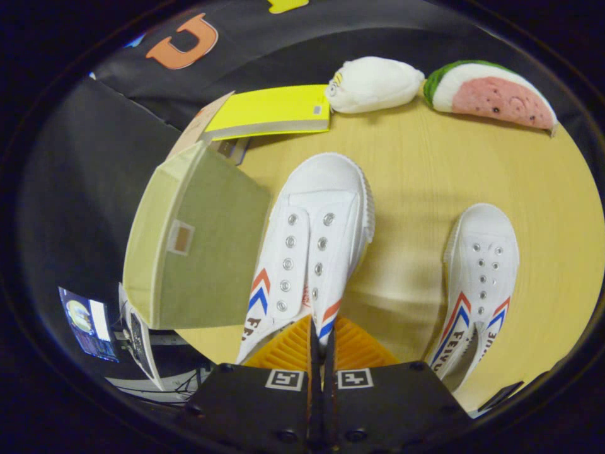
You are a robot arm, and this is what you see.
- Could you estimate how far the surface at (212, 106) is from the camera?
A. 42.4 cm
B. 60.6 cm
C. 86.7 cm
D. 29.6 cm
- A
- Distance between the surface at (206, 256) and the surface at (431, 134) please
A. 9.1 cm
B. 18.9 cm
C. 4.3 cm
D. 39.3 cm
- D
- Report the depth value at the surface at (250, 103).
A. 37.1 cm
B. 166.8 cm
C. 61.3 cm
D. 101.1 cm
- A
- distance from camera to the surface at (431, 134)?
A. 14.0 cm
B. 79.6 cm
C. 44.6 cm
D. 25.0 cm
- D
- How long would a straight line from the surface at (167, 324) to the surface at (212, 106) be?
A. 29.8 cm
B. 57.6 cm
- B
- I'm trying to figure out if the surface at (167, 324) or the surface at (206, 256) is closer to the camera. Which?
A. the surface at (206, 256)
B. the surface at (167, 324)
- B
